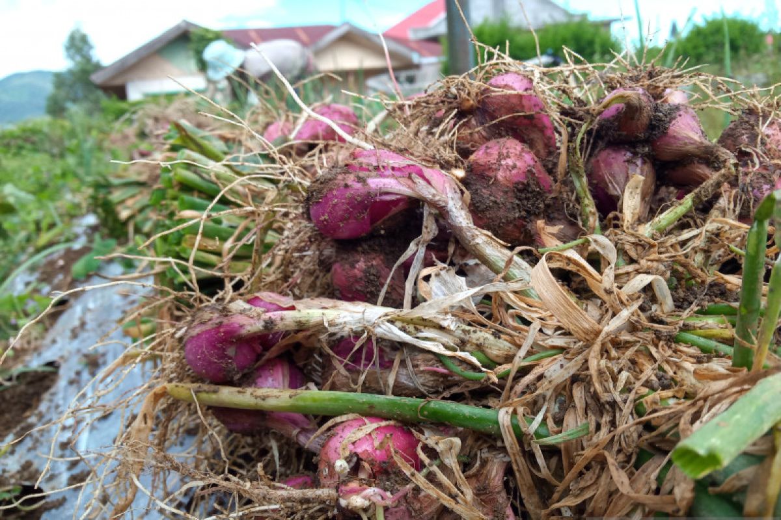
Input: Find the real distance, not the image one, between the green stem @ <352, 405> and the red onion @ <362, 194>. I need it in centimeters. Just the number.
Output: 8.4
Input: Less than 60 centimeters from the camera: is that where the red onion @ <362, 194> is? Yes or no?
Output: yes
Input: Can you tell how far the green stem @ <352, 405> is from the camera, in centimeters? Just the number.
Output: 26.1
